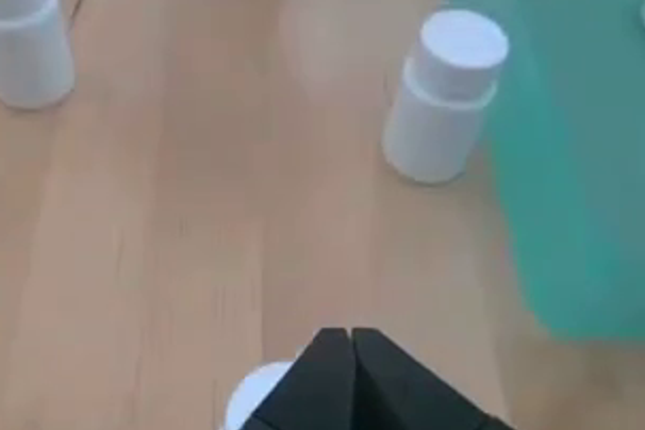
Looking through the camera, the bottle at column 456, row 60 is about 10 inches away.
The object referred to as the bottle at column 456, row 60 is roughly 3 inches long.
